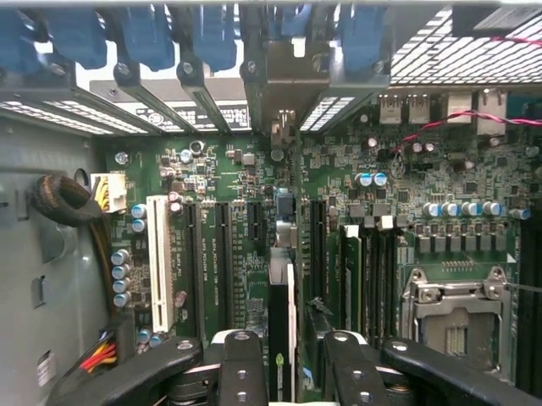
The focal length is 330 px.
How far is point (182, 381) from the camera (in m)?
0.089
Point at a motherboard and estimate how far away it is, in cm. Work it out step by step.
Pixel: (398, 233)
Edge pixels: (113, 274), (519, 239)
Span in pixels = √((519 − 113)² + (274 − 239)²) = 408 px
True span ≈ 27.1 cm
Distance from the camera = focal length × true span / span in pixels = 330 × 27.1 / 408 = 21.9 cm
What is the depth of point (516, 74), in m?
0.165
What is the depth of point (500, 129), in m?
0.190
